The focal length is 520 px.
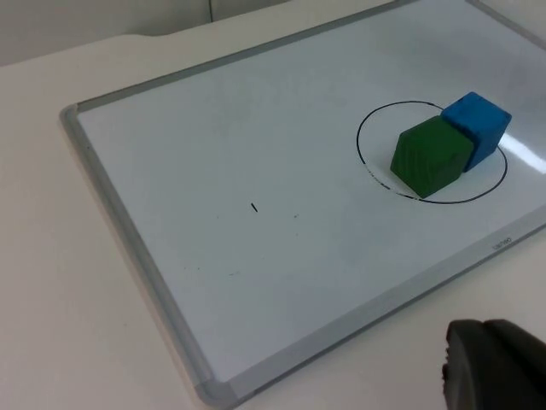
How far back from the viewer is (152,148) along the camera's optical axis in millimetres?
558

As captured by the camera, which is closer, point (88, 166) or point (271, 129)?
point (88, 166)

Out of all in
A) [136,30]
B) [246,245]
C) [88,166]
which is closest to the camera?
[246,245]

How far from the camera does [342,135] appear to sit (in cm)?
57.0

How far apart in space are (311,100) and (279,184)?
13.9 cm

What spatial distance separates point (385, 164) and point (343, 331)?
199 mm

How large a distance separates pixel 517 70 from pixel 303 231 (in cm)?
37.4

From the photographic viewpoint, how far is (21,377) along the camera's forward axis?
39.6 cm

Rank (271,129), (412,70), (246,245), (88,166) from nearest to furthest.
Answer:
(246,245), (88,166), (271,129), (412,70)

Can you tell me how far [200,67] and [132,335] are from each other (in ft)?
1.19

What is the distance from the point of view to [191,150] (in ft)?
1.82

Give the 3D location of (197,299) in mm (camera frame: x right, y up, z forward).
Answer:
(-66, -71, 438)

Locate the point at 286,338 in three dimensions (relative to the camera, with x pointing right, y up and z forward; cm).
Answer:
(0.7, -9.8, 41.6)

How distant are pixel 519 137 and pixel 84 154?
46.6cm

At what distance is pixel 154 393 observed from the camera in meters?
0.39

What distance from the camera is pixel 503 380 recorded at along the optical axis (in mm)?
89

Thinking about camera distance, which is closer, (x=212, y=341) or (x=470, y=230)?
(x=212, y=341)

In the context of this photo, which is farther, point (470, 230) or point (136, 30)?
point (136, 30)

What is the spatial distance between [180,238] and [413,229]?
21.5 cm

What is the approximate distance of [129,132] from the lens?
574 millimetres

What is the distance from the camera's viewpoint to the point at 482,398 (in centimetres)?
8.5

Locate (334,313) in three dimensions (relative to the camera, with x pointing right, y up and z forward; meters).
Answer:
(0.048, -0.082, 0.430)

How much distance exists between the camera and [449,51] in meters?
0.68
